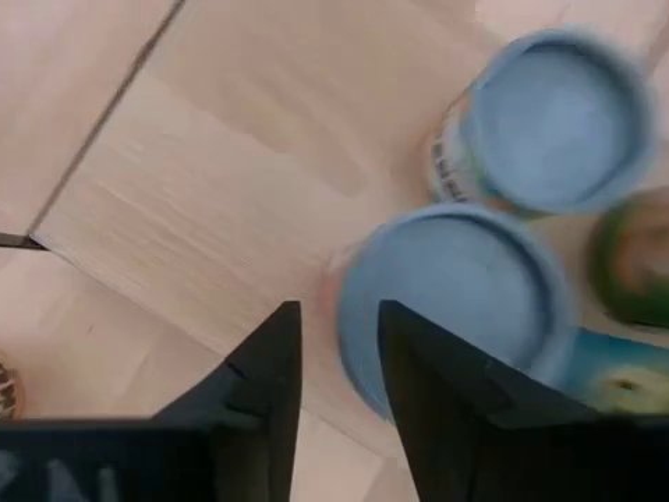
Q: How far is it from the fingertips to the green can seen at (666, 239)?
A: 14.4 cm.
